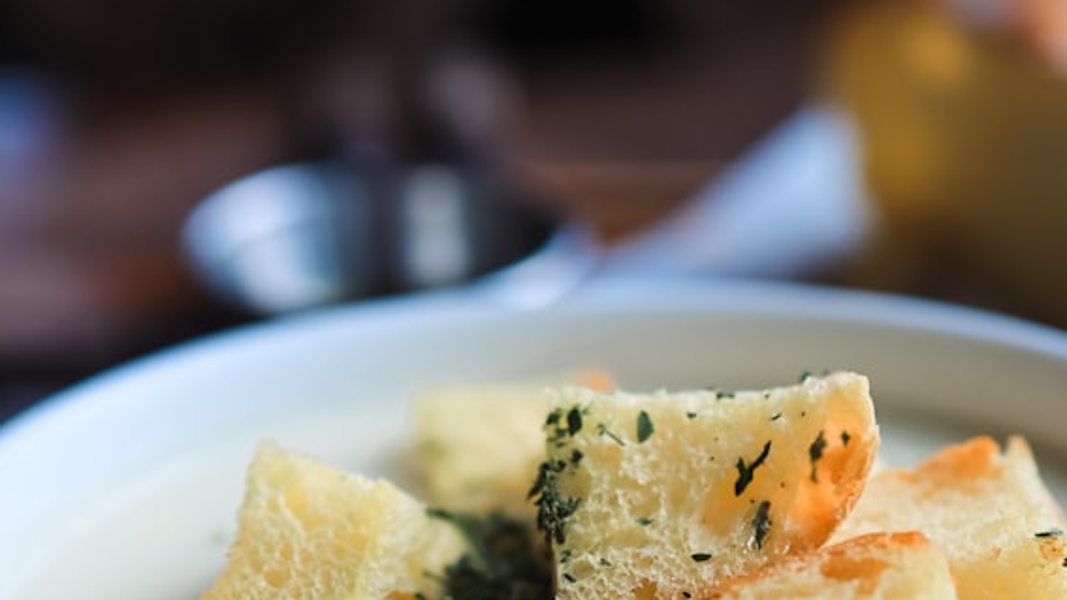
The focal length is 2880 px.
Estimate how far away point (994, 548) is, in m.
0.242
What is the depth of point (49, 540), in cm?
27.8
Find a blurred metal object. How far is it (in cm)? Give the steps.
Location: (386, 194)
Edges: (183, 243), (503, 168)
Apparent size = sqrt((503 - 183)**2 + (243 - 168)**2) = 329 px
Actual size ~ 4.8 cm
Distance = focal length * actual size / apparent size = 2880 * 4.8 / 329 = 42.0 cm
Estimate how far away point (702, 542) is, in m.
0.244
